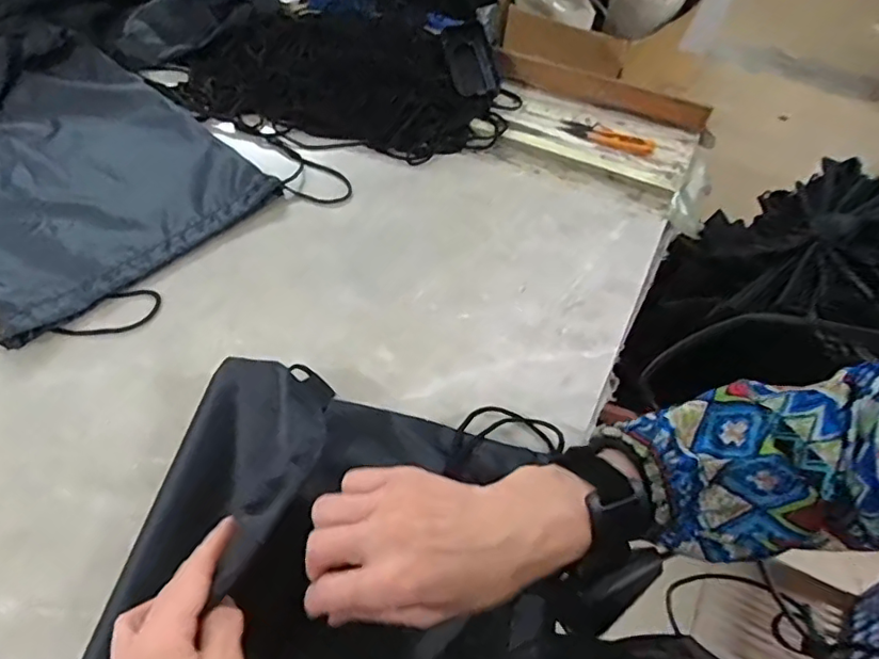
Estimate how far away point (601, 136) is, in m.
0.66
